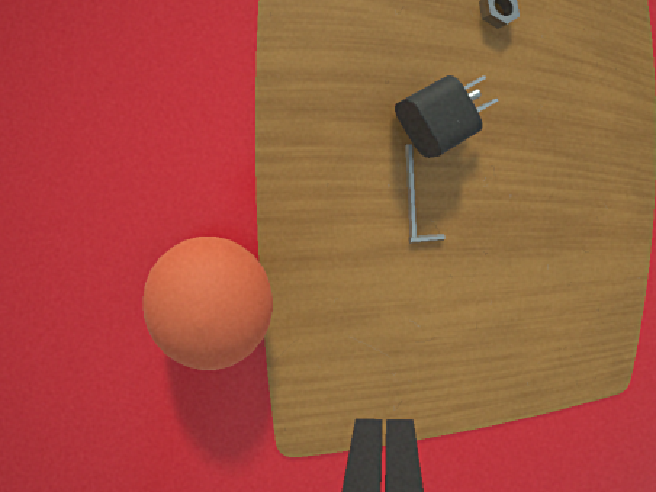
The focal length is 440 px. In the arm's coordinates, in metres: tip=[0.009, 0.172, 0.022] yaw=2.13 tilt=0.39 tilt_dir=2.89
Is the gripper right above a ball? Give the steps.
Ball: at (208, 302)
Going straight down, the gripper lands at: (321, 315)
Offset right in the image ≈ -0.051 m
Offset up in the image ≈ 0.025 m
Image right, in the arm's axes = (cos(yaw), sin(yaw)) = (cos(2.13), sin(2.13)) = (-0.531, 0.848)
Image up, in the arm's axes = (-sin(yaw), cos(yaw)) = (-0.848, -0.531)
Move = offset right · image right + offset up · image up = -0.051 · (-0.531, 0.848) + 0.025 · (-0.848, -0.531) = (0.006, -0.057) m
New position = tip + move = (0.009, 0.172) + (0.006, -0.057) = (0.015, 0.115) m
Length of the move = √(0.006² + (-0.057)²) = 0.057 m
Lined up (within 0.02 m)? 0.057 ≥ 0.02, so no
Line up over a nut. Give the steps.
Nut: at (505, 6)
Going straight down, the gripper lands at: (321, 315)
Offset right in the image ≈ 0.101 m
Offset up in the image ≈ 0.173 m
Image right, in the arm's axes = (cos(yaw), sin(yaw)) = (cos(2.13), sin(2.13)) = (-0.531, 0.848)
Image up, in the arm's axes = (-sin(yaw), cos(yaw)) = (-0.848, -0.531)
Move = offset right · image right + offset up · image up = 0.101 · (-0.531, 0.848) + 0.173 · (-0.848, -0.531) = (-0.200, -0.006) m
New position = tip + move = (0.009, 0.172) + (-0.200, -0.006) = (-0.191, 0.166) m
Length of the move = √((-0.200)² + (-0.006)²) = 0.200 m
Lined up before the move (within 0.02 m)? 0.200 ≥ 0.02, so no
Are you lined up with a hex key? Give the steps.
Hex key: at (411, 203)
Going straight down, the gripper lands at: (321, 315)
Offset right in the image ≈ 0.046 m
Offset up in the image ≈ 0.056 m
Image right, in the arm's axes = (cos(yaw), sin(yaw)) = (cos(2.13), sin(2.13)) = (-0.531, 0.848)
Image up, in the arm's axes = (-sin(yaw), cos(yaw)) = (-0.848, -0.531)
Move = offset right · image right + offset up · image up = 0.046 · (-0.531, 0.848) + 0.056 · (-0.848, -0.531) = (-0.072, 0.009) m
New position = tip + move = (0.009, 0.172) + (-0.072, 0.009) = (-0.063, 0.181) m
Length of the move = √((-0.072)² + 0.009²) = 0.073 m
Lined up (within 0.02 m)? 0.073 ≥ 0.02, so no
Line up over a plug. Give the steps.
Plug: at (441, 115)
Going straight down, the gripper lands at: (321, 315)
Offset right in the image ≈ 0.050 m
Offset up in the image ≈ 0.099 m
Image right, in the arm's axes = (cos(yaw), sin(yaw)) = (cos(2.13), sin(2.13)) = (-0.531, 0.848)
Image up, in the arm's axes = (-sin(yaw), cos(yaw)) = (-0.848, -0.531)
Move = offset right · image right + offset up · image up = 0.050 · (-0.531, 0.848) + 0.099 · (-0.848, -0.531) = (-0.111, -0.010) m
New position = tip + move = (0.009, 0.172) + (-0.111, -0.010) = (-0.102, 0.162) m
Length of the move = √((-0.111)² + (-0.010)²) = 0.111 m
Lined up before the move (within 0.02 m)? 0.111 ≥ 0.02, so no
